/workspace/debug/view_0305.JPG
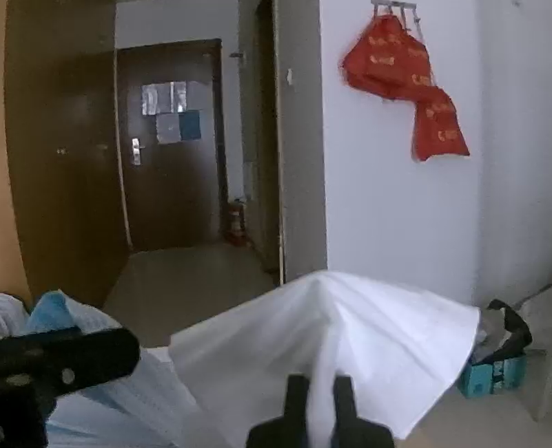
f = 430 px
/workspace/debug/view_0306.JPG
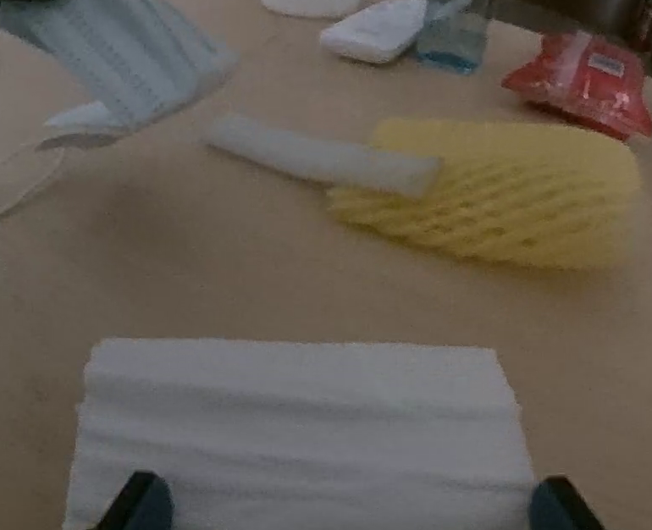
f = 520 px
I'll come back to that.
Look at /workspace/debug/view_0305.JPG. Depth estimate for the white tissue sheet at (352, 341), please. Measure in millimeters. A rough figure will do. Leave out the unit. 125
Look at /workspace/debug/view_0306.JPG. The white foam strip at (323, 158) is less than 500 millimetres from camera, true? yep
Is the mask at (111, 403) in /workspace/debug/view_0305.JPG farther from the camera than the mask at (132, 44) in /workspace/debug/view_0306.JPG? yep
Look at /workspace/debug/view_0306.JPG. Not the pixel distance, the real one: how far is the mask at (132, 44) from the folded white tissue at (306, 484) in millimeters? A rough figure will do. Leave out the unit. 125
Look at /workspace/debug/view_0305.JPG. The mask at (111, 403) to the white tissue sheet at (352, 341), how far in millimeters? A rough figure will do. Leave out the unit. 99
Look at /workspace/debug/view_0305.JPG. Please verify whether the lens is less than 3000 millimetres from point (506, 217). yep
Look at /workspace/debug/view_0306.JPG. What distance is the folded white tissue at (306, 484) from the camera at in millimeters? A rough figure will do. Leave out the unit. 117
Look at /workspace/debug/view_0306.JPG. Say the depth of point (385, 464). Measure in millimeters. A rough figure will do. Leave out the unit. 121
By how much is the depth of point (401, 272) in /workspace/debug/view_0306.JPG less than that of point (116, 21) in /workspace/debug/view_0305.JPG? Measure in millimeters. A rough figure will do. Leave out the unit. 3429
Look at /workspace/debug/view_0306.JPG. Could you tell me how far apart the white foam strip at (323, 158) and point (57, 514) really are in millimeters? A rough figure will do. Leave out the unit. 156
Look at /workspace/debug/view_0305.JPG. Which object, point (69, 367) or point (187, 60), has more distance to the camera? point (187, 60)
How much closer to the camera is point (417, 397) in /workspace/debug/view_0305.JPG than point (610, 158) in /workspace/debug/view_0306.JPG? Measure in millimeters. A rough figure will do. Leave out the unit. 52
